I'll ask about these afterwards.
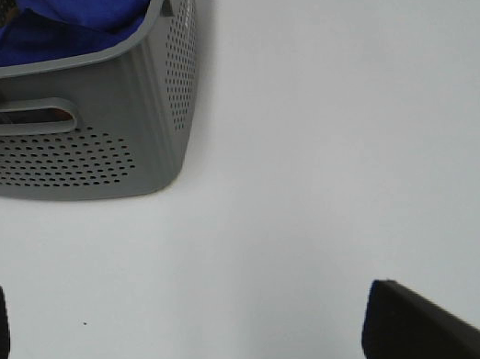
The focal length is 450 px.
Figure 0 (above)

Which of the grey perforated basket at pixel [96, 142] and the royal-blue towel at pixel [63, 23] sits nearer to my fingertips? the grey perforated basket
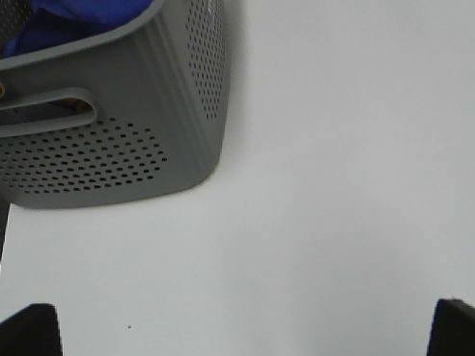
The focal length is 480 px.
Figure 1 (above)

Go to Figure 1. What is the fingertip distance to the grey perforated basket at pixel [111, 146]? approximately 0.306m
